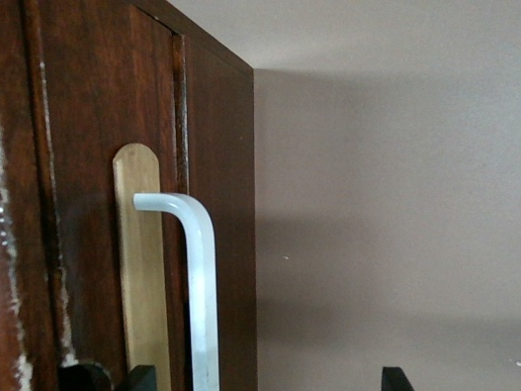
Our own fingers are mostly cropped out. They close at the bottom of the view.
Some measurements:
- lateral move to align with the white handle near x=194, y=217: Left by 0.03 m.
